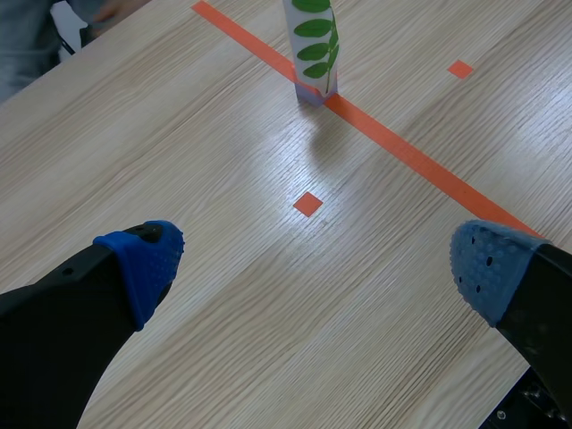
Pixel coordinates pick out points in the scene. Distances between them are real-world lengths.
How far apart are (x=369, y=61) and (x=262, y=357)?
12.56 inches

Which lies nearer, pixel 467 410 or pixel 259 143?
pixel 467 410

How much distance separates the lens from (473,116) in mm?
333

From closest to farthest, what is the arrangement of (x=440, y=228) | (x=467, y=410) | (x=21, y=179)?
(x=467, y=410) → (x=440, y=228) → (x=21, y=179)

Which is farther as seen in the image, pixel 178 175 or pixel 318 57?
pixel 178 175

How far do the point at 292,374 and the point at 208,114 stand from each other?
0.903 feet

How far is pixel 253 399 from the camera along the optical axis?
26.7cm

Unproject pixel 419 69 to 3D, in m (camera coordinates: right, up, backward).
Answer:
(0.136, 0.159, -0.365)

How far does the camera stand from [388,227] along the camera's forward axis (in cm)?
30.3

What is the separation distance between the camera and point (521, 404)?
237mm

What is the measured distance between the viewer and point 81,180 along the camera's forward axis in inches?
14.73

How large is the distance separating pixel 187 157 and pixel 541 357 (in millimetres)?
343

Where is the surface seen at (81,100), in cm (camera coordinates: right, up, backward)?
(-25.2, 14.7, -42.2)

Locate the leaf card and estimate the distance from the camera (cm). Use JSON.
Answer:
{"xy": [314, 36], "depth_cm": 29.2}

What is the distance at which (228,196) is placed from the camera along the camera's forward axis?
339 mm

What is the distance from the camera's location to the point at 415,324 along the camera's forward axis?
0.270 metres

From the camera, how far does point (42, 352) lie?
0.064 metres

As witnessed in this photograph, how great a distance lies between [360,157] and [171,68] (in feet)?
0.848
